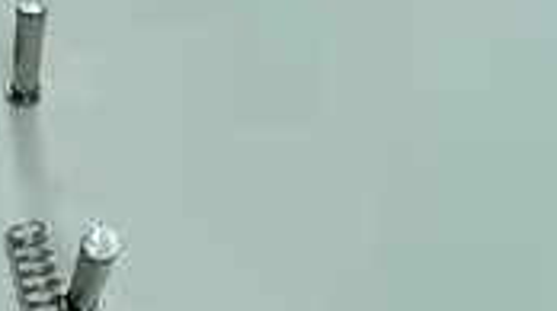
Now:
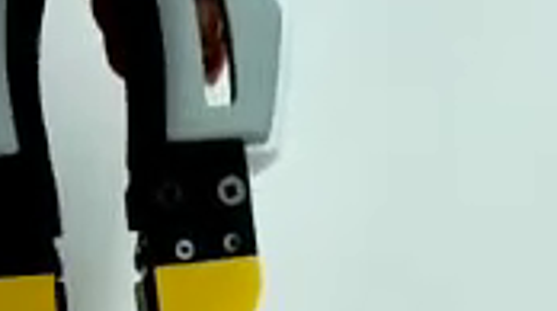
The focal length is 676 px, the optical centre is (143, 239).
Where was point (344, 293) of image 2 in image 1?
out of view
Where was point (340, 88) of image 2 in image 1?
out of view
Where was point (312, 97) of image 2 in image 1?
out of view
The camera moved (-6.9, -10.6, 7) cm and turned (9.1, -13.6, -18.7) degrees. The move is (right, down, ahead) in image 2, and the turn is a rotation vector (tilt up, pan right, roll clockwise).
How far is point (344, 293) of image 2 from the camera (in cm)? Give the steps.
In image 1: out of view, so can't triangulate
Depth ≈ 26.4 cm
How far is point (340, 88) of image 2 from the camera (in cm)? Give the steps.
In image 1: out of view, so can't triangulate
Depth ≈ 32.3 cm
